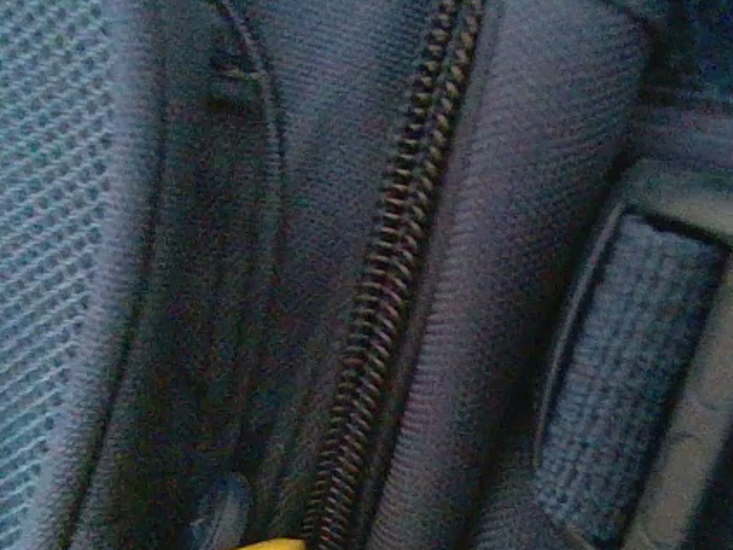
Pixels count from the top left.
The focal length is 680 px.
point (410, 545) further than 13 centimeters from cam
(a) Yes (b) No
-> b
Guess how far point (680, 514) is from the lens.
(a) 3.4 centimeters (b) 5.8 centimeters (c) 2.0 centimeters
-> b
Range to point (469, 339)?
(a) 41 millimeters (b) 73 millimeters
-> b
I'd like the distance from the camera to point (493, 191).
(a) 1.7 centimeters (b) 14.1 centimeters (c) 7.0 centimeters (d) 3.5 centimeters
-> c
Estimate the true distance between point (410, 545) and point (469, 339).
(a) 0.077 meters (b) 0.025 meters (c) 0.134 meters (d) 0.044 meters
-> b
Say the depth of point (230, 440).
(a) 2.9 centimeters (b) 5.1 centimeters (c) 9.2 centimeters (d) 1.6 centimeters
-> c
